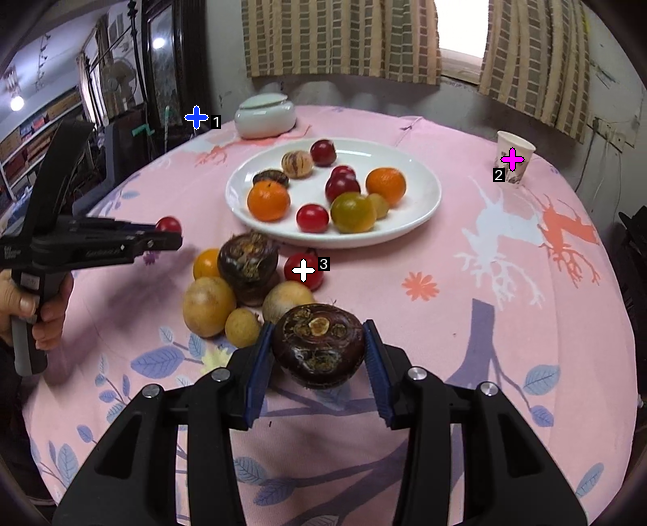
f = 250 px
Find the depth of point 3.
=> 19.4 centimetres
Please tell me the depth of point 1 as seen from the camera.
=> 118.4 centimetres
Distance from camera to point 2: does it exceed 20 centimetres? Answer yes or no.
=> yes
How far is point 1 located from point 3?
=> 152.7 centimetres
